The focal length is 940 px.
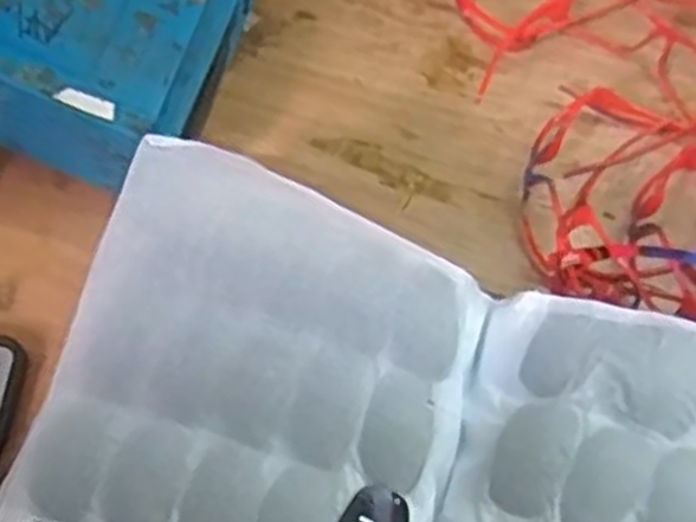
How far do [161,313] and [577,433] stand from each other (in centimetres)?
20.0

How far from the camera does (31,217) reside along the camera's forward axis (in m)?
0.59

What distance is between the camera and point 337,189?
0.60 meters

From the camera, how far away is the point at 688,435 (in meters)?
0.44

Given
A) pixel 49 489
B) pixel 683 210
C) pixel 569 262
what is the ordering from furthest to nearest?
pixel 683 210 > pixel 569 262 > pixel 49 489

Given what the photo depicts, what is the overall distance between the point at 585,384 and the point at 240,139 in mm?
284

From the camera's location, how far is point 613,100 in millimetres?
626

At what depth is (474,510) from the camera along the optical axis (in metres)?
0.44

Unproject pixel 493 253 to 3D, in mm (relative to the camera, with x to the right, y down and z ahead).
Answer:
(89, -4, 584)

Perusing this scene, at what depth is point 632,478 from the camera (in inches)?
17.00

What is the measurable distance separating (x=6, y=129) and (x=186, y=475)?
248 mm

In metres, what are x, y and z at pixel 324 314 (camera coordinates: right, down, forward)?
(-0.011, 0.025, 0.446)

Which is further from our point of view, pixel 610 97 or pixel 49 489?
pixel 610 97

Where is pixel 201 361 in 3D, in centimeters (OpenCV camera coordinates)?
(-6.7, 4.7, 43.2)

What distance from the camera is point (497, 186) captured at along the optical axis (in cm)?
60.9

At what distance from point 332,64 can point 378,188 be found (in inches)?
4.04

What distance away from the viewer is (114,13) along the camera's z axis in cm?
53.3

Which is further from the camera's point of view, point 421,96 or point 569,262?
point 421,96

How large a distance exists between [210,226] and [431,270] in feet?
0.36

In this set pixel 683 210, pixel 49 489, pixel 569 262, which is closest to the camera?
pixel 49 489

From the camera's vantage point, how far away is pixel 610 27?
651mm

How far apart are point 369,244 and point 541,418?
0.12 m

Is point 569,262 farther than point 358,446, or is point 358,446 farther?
point 569,262
